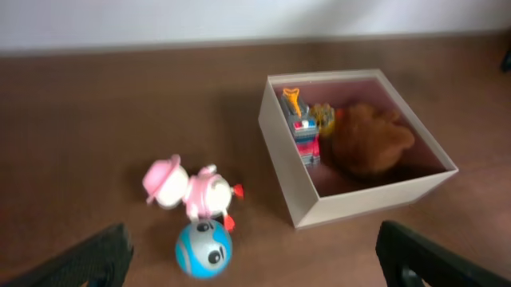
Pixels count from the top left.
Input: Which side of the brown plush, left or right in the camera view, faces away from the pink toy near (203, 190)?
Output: Right.
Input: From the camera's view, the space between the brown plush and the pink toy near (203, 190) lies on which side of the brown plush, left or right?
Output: Left.
